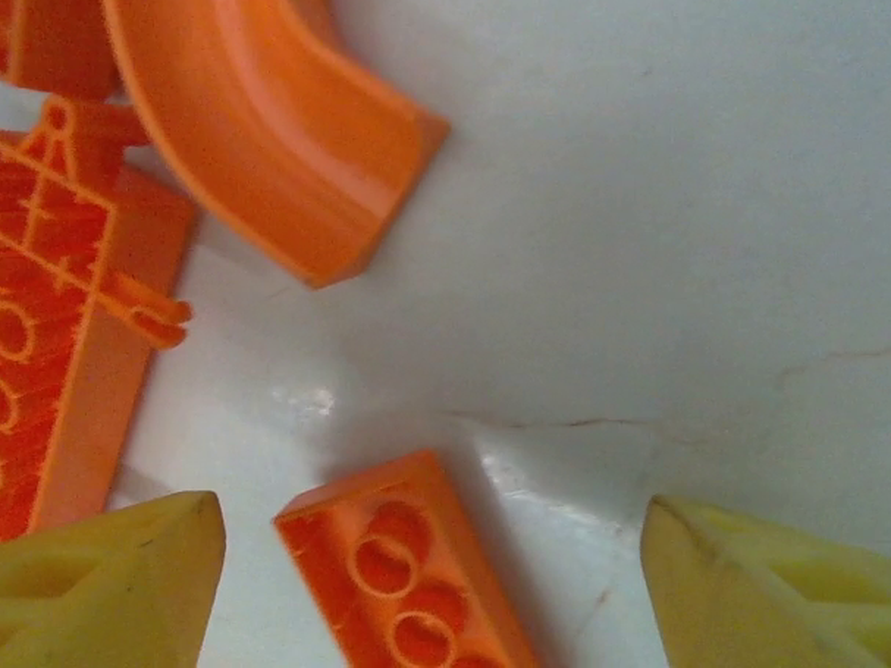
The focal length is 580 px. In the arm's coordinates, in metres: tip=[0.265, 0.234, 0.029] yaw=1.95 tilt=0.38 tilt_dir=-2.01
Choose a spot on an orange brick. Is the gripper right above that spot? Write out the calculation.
Orange brick: pixel (399, 580)
Going straight down, the gripper lands at: (441, 507)
Gap right in the picture: about -0.007 m
Gap up in the picture: about -0.015 m
Picture right, in the arm's axes = (cos(yaw), sin(yaw)) = (cos(1.95), sin(1.95)) = (-0.370, 0.929)
Picture up, in the arm's axes = (-sin(yaw), cos(yaw)) = (-0.929, -0.370)
Move = gap right * picture right + gap up * picture up = -0.007 * (-0.370, 0.929) + (-0.015) * (-0.929, -0.370) = (0.017, -0.001) m
New position = tip + move = (0.265, 0.234) + (0.017, -0.001) = (0.282, 0.233) m
Length of the move = sqrt(0.017^2 + (-0.001)^2) = 0.017 m
Lined up (within 0.02 m)? 0.017 < 0.02, so yes
